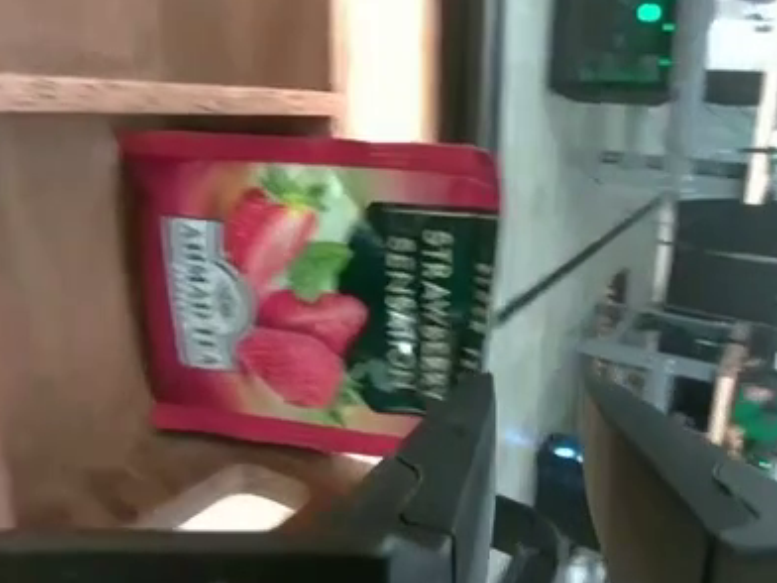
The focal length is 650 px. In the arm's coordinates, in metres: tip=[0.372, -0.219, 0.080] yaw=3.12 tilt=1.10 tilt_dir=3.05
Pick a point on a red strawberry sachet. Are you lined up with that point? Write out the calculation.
Red strawberry sachet: pixel (318, 240)
Going straight down, the gripper lands at: (364, 345)
Offset right in the picture ≈ 0.001 m
Offset up in the picture ≈ 0.019 m
Picture right, in the arm's axes = (cos(yaw), sin(yaw)) = (cos(3.12), sin(3.12)) = (-1.000, 0.022)
Picture up, in the arm's axes = (-sin(yaw), cos(yaw)) = (-0.022, -1.000)
Move = offset right × picture right + offset up × picture up = 0.001 × (-1.000, 0.022) + 0.019 × (-0.022, -1.000) = (-0.001, -0.019) m
Goal = tip + move = (0.372, -0.219) + (-0.001, -0.019) = (0.371, -0.238) m
Length of the move = √((-0.001)² + (-0.019)²) = 0.019 m
Lined up (within 0.02 m)? 0.019 < 0.02, so yes
